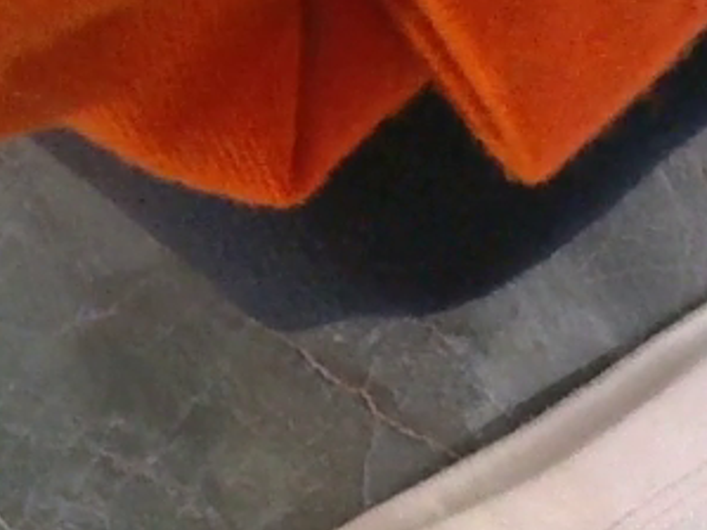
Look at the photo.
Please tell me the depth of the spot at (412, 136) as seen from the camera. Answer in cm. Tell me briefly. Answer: Depth: 6.8 cm.
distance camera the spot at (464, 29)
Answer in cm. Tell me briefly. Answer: Roughly 4.5 cm.
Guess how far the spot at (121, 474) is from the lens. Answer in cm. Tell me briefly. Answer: Roughly 12.3 cm.
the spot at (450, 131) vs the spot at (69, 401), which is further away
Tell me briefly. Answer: That would be the spot at (69, 401).
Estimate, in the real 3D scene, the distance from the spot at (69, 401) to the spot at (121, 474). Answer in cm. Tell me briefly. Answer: Looks like 1.2 cm.
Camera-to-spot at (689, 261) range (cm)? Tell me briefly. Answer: Close to 12.3 cm.
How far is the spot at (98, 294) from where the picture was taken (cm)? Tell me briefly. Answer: I'd say 11.9 cm.
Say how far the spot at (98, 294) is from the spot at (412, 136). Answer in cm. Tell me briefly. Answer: It comes to 6.3 cm.
